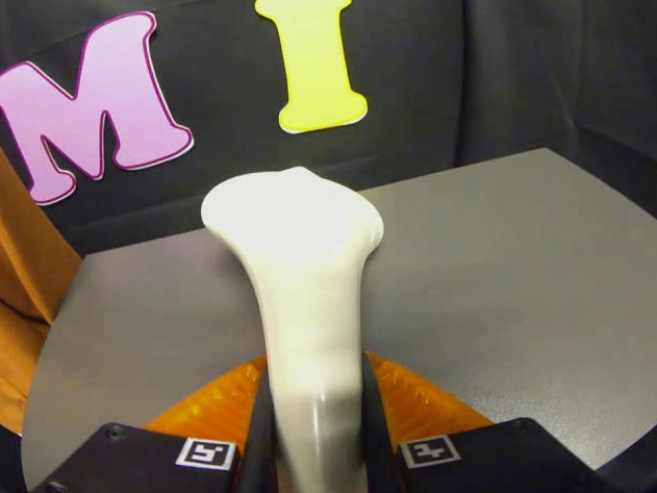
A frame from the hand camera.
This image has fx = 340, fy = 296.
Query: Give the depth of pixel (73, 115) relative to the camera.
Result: 443 mm
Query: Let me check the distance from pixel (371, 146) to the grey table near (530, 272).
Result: 569 mm
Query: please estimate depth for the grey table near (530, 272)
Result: 196 mm
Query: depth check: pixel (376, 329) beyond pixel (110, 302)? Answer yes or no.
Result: no
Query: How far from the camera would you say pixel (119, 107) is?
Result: 471 mm
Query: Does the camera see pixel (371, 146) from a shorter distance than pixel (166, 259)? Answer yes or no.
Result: no
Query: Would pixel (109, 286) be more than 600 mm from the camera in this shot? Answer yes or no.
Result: no
